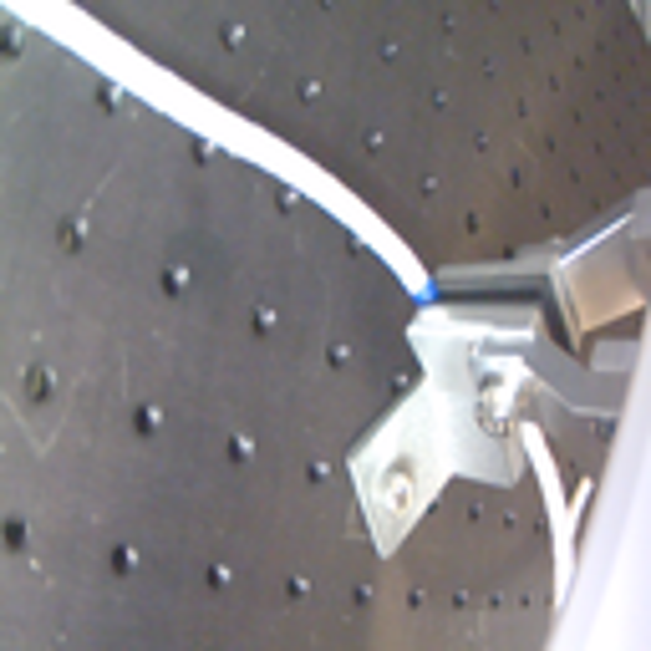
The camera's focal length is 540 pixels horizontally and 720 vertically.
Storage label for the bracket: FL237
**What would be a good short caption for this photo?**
Metal bracket and white tube on a perforated board

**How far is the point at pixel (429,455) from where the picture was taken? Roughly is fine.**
Approximately 165 mm.

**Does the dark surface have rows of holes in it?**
Yes, many rows.

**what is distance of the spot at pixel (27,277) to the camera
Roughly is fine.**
Approximately 100 mm.

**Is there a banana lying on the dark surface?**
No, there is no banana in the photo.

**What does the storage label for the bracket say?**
The storage label for the bracket says FL237.

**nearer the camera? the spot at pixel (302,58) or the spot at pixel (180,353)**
The spot at pixel (180,353).

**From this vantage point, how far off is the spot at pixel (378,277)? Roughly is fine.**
Approximately 157 mm.

